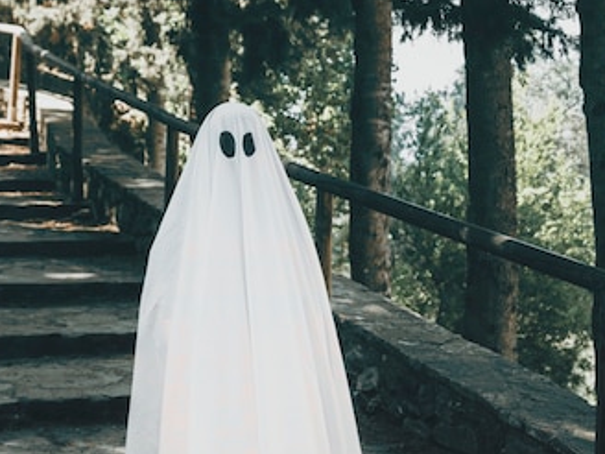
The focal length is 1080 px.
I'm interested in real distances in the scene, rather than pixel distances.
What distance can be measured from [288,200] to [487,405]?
4.70 feet

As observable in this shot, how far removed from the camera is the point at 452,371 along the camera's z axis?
4.50 m

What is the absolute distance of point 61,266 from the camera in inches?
283

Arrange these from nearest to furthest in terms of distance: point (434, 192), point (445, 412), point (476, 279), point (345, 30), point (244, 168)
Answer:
point (244, 168), point (445, 412), point (476, 279), point (345, 30), point (434, 192)

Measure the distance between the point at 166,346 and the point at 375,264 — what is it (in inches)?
300

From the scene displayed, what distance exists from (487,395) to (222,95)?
407 inches

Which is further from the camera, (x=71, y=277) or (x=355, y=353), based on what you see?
(x=71, y=277)

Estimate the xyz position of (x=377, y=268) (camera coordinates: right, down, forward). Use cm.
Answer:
(74, 41, 1067)

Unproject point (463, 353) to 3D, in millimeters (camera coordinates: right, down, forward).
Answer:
(721, 566, 4795)

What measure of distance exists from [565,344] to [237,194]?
27.7 m

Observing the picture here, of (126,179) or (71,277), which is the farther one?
(126,179)

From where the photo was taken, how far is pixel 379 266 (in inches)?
421

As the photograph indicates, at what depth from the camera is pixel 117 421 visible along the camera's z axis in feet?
16.4

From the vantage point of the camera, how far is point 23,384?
5172mm

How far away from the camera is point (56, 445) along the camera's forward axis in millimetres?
4622

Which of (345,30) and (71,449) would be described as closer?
(71,449)

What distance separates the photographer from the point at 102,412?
5.00 m

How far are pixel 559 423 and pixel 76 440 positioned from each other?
2.07 metres

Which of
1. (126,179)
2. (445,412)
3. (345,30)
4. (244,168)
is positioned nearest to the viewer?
(244,168)

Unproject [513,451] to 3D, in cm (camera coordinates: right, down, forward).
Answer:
(79, 84, 402)

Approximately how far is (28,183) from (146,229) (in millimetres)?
2046

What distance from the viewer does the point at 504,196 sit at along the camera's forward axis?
962cm

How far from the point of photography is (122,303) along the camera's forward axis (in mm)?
6693
